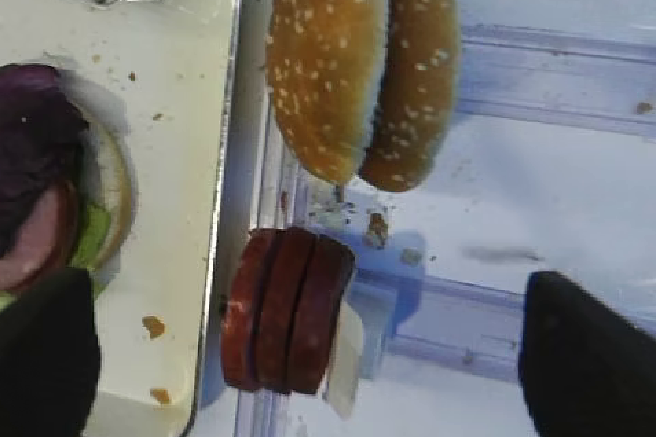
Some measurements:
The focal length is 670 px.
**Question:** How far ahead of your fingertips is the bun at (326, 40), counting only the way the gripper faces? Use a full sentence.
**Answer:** Only counting the approach direction, the bun at (326, 40) is forward of the fingertip plane by 90 millimetres.

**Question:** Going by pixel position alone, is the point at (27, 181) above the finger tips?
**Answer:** Yes.

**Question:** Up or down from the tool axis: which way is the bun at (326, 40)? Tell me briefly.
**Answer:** Move up.

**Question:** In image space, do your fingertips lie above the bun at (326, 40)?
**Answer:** No.

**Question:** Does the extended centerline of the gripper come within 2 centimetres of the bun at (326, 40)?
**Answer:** No

